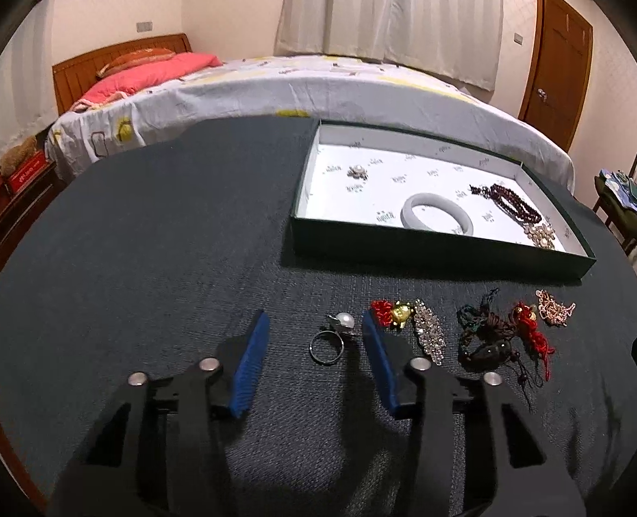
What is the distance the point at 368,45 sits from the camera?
4.098 feet

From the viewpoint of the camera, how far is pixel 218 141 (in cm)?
32.2

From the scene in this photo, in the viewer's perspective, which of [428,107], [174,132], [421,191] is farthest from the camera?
[174,132]

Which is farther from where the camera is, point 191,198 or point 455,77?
point 455,77

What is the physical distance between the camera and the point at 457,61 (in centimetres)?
117.3

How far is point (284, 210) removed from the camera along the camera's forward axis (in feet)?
0.69

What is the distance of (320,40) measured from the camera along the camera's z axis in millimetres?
1292

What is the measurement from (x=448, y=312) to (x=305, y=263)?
10.4 centimetres

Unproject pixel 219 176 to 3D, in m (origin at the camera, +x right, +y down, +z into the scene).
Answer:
(-0.109, -0.091, 0.251)

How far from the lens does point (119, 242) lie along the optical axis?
7.07 inches

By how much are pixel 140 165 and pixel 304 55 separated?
1.75 meters

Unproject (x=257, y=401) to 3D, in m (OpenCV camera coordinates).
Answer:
(-0.031, 0.073, 0.110)

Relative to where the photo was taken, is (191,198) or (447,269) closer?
(447,269)

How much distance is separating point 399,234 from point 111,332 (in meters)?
0.20

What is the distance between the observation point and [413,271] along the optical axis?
0.17m

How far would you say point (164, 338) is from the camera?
0.417ft

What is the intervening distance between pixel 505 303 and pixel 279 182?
9.18 inches
